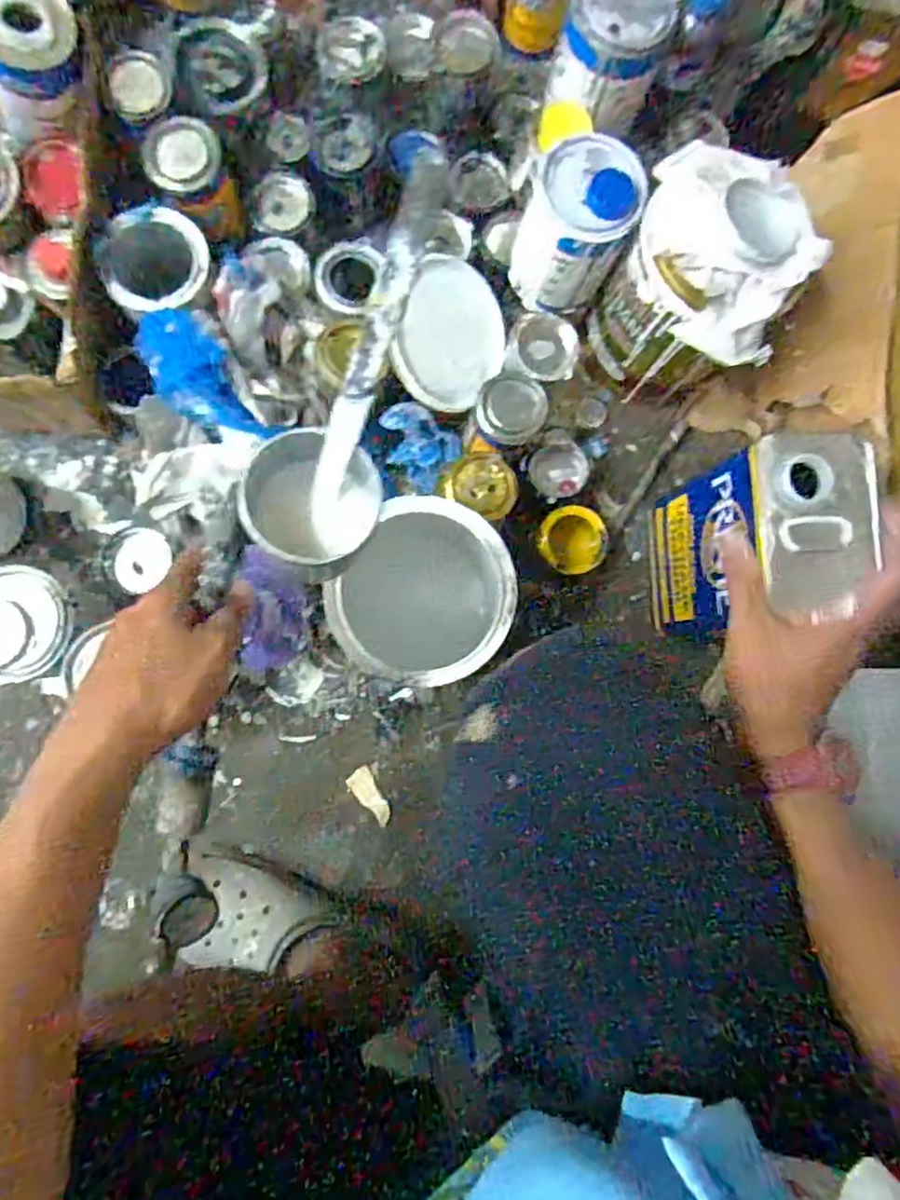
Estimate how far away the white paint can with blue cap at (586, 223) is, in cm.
69.7
